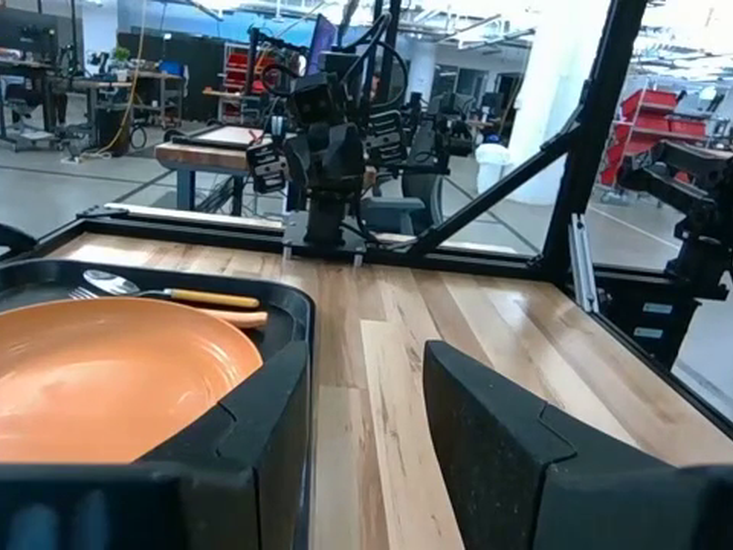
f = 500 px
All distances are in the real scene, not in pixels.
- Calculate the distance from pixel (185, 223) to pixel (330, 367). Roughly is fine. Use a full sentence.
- A string stretched from pixel (185, 223) to pixel (330, 367) would measure 45 cm.
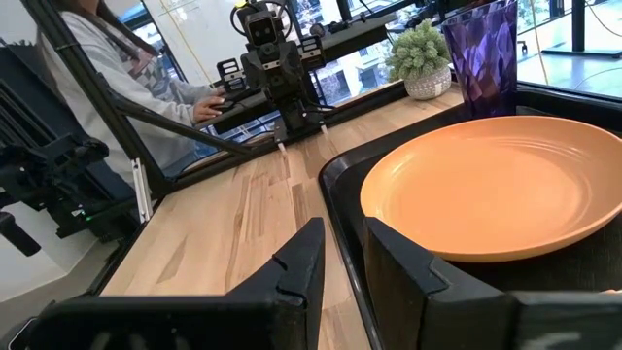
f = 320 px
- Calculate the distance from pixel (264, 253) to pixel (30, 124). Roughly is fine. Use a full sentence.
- A string stretched from pixel (264, 253) to pixel (30, 124) would measure 269 cm.
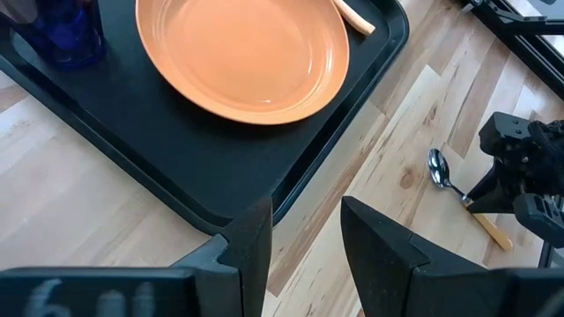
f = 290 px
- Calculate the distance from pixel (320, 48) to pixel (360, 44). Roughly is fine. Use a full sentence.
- A string stretched from pixel (320, 48) to pixel (360, 44) would measure 8 cm.
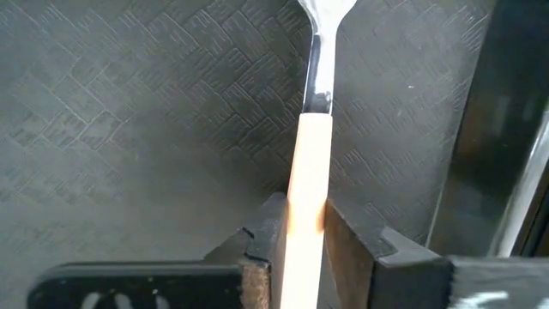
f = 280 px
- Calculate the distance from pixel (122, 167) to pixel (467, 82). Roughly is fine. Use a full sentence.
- A string stretched from pixel (122, 167) to pixel (467, 82) would measure 14 cm.
